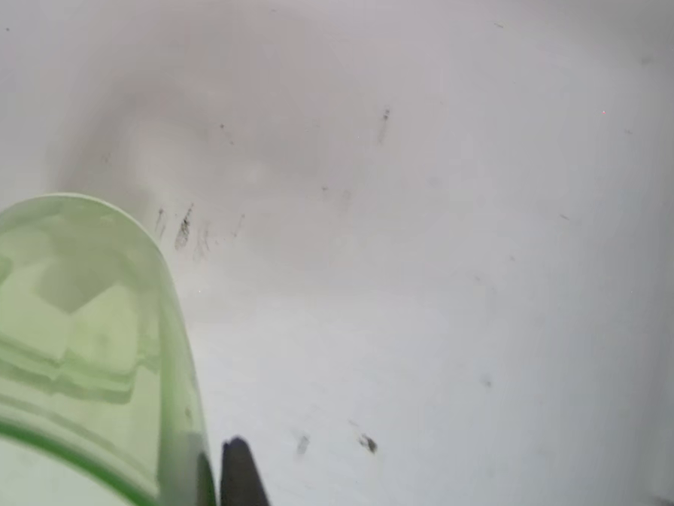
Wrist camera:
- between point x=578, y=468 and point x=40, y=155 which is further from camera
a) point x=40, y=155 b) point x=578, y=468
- b
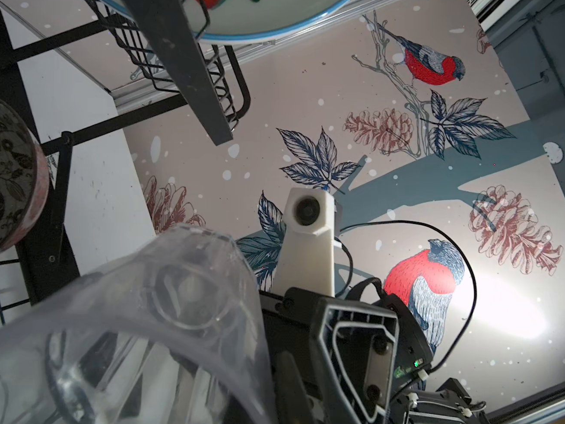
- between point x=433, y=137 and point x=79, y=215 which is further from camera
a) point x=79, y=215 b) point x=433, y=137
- b
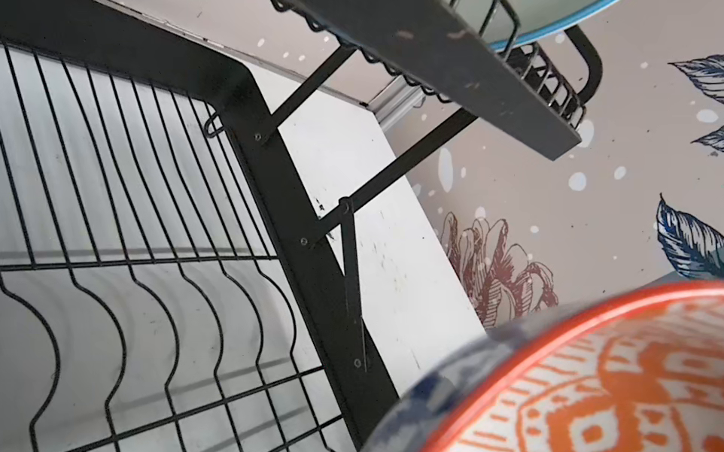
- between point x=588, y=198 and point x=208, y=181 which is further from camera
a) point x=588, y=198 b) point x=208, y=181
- a
